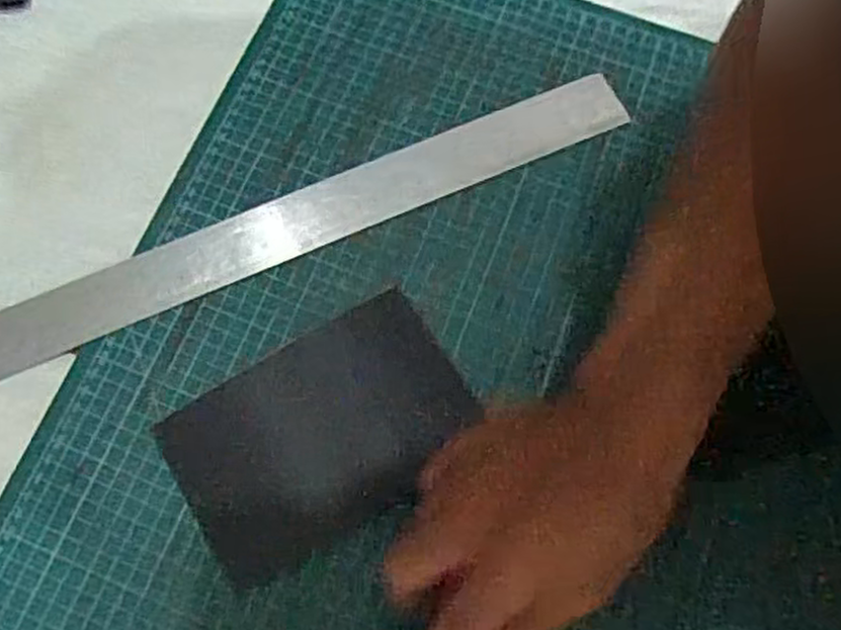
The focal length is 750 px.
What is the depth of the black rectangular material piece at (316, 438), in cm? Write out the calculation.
Opposite edges: (192, 517), (451, 362)
Actual size ≈ 16.2 cm
Apparent size = √((451 − 192)² + (517 − 362)²) = 302 px
Depth = focal length × actual size / apparent size = 750 × 16.2 / 302 = 40.2 cm
